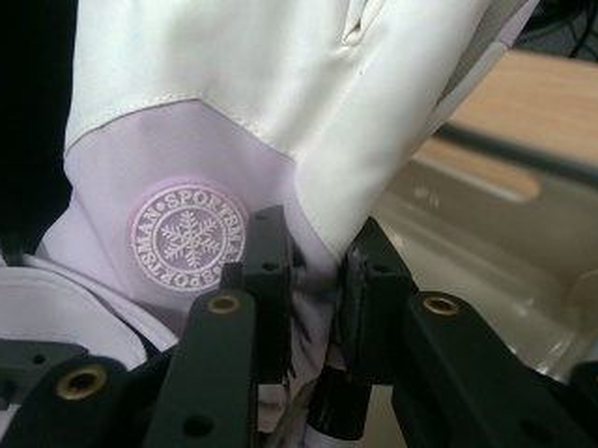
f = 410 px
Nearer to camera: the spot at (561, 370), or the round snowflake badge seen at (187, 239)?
the round snowflake badge seen at (187, 239)
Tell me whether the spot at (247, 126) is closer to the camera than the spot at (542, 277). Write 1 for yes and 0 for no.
1
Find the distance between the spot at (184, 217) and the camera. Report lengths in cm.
around 9.7 cm
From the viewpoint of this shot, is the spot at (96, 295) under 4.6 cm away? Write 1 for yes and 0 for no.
0
